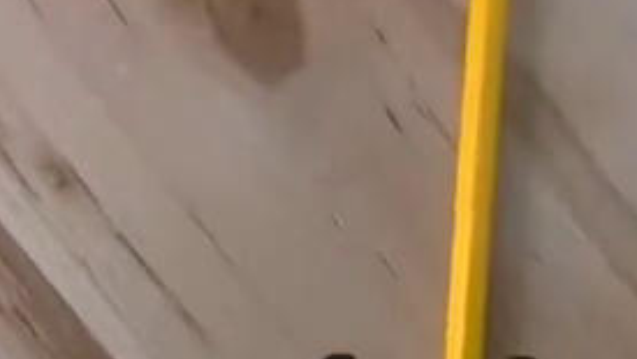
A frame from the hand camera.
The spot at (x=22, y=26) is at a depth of 0.16 m.
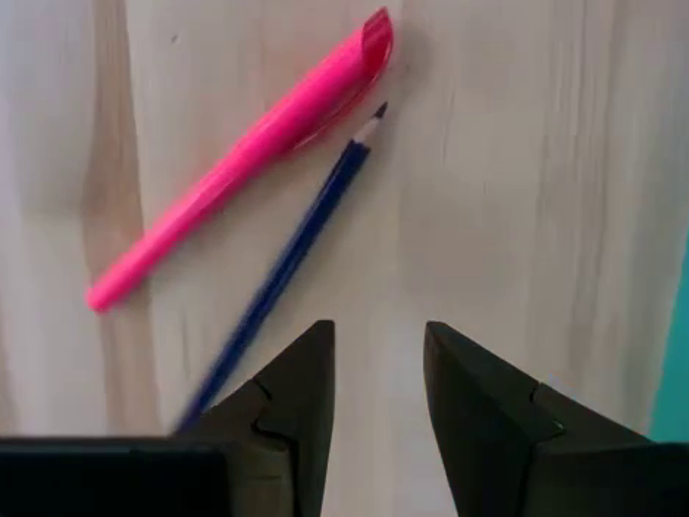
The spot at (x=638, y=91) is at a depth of 0.15 m.
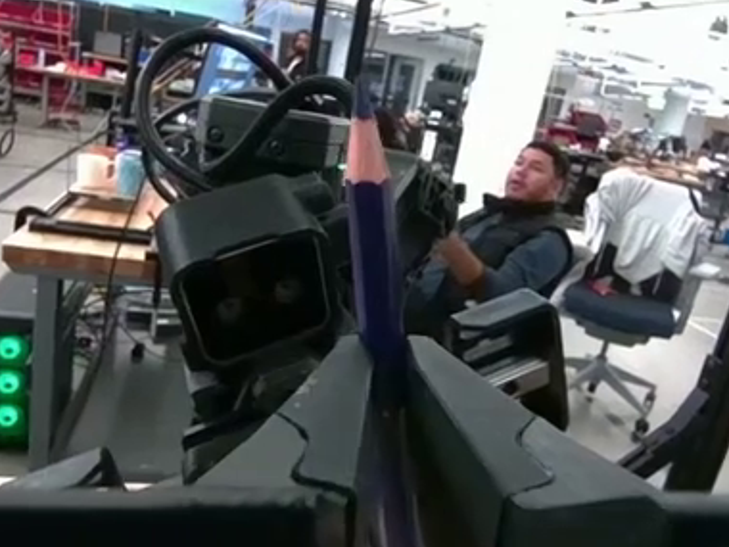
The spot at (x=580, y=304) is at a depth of 3.04 m.
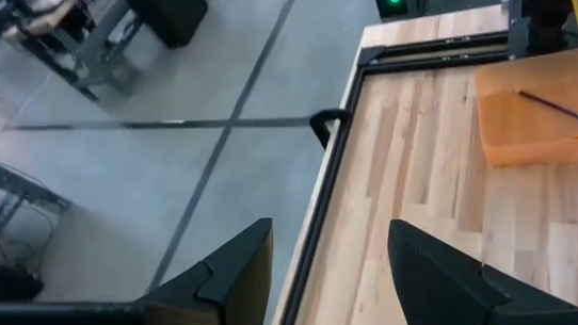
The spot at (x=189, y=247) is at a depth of 1.99 m.
